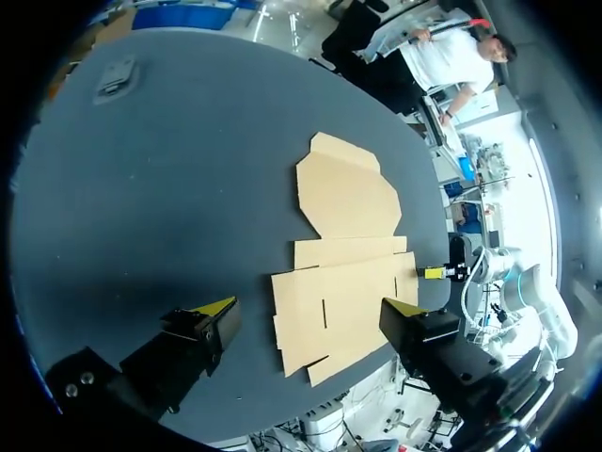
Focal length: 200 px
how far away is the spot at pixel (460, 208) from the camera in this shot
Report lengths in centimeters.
313.7 centimeters
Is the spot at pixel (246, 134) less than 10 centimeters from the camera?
no
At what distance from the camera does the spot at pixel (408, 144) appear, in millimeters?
555 millimeters
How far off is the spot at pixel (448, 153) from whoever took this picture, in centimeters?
112.8 centimeters
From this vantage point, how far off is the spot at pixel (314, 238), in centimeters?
27.6 centimeters
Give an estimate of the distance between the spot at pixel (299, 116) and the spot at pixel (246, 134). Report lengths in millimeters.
110 millimeters
